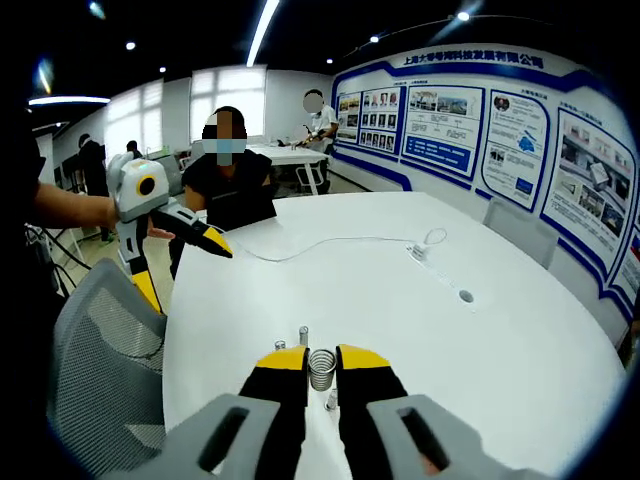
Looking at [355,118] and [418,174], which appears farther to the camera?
[355,118]

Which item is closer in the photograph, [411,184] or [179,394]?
[179,394]

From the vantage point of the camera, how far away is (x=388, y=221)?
0.70 m

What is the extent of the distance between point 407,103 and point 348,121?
1672mm

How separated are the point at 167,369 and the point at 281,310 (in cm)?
22.5

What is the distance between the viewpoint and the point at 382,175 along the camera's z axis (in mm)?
3156

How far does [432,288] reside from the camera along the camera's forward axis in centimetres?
41.3

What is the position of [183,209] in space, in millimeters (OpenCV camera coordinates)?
(-192, -52, 240)

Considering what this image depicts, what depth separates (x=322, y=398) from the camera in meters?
0.22

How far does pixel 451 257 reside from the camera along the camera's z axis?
0.53 m

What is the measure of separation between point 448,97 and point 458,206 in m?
1.30

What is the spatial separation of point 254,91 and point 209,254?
14.796 ft

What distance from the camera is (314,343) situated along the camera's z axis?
0.971 ft

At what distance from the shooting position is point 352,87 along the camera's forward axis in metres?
3.19

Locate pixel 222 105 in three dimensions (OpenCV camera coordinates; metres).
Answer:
(-2.079, -2.918, 3.236)

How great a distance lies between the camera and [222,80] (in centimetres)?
293.4

